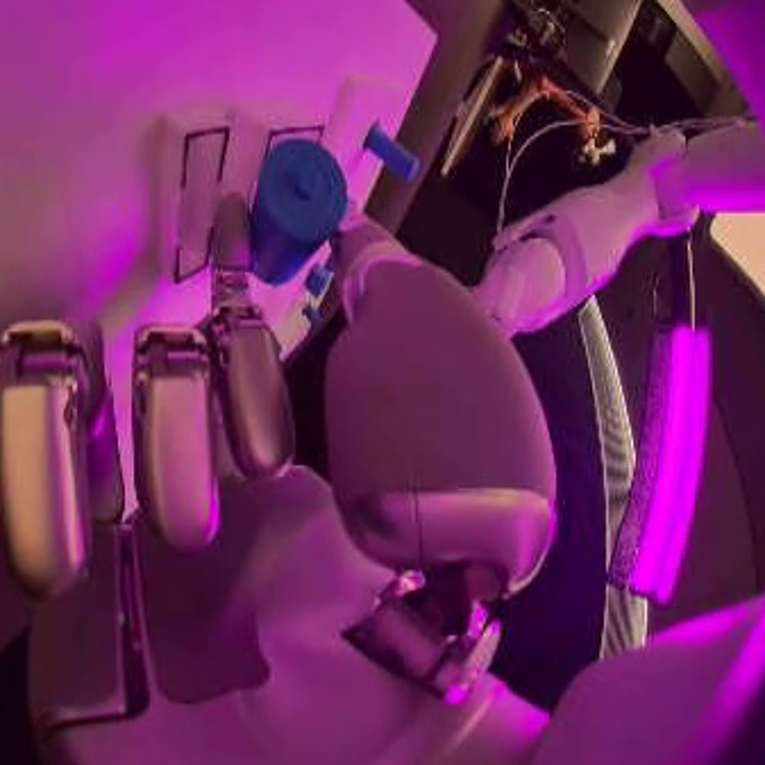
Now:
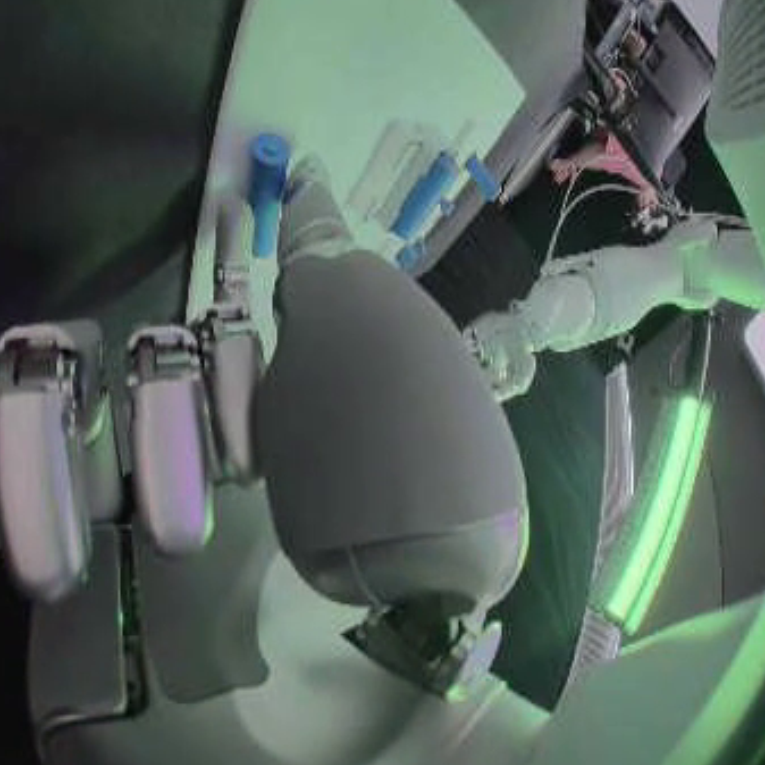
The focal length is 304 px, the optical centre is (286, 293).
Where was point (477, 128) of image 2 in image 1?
[371, 96]
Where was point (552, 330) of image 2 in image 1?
[520, 309]
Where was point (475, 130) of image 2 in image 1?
[367, 99]
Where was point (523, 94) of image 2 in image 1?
[434, 44]
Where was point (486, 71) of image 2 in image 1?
[353, 4]
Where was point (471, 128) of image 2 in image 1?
[357, 97]
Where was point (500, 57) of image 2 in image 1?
out of view
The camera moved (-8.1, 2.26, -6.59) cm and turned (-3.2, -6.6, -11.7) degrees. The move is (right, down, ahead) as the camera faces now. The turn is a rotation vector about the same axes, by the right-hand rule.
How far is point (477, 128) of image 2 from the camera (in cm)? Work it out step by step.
Match in image 1: (371, 96)
Lens distortion: too large to triangulate
Depth ~ 24.4 cm
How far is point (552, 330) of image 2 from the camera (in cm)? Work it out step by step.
Match in image 1: (520, 309)
Lens distortion: too large to triangulate
Depth ~ 32.7 cm
